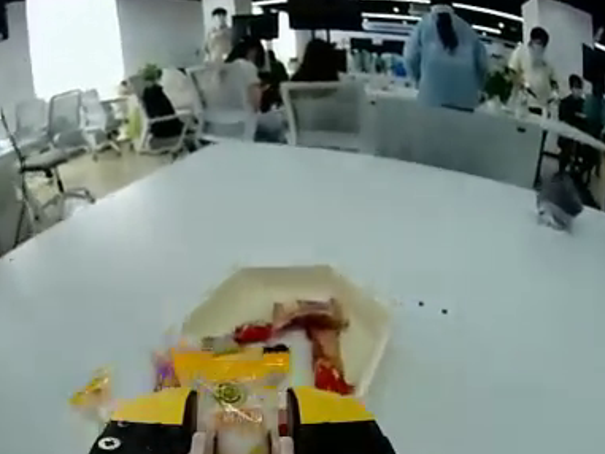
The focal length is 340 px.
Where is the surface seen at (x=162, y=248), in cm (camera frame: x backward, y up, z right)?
(-50.4, -3.4, -22.2)

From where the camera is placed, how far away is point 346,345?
33.4 centimetres

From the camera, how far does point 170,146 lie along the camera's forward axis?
7.191 feet

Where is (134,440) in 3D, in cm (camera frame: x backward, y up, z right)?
(-6.1, -5.1, -3.8)

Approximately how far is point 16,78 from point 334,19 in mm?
4088

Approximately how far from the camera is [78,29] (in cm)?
361.9

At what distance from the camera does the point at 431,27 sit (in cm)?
175.7

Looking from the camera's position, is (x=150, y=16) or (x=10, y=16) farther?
(x=150, y=16)

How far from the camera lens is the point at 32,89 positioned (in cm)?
322.3

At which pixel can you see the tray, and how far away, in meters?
[366, 303], 0.365 meters

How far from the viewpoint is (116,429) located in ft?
0.21

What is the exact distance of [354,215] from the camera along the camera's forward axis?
0.62 m

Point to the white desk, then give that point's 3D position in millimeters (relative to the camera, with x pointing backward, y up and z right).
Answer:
[493,316], at (-379, -113, 254)

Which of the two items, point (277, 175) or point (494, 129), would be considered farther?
point (494, 129)

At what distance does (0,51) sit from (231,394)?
514.9 cm

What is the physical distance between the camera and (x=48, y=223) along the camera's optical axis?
205.6 cm

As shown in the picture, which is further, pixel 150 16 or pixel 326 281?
pixel 150 16

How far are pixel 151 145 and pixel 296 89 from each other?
1154 mm

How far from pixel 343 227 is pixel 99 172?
3.52 metres
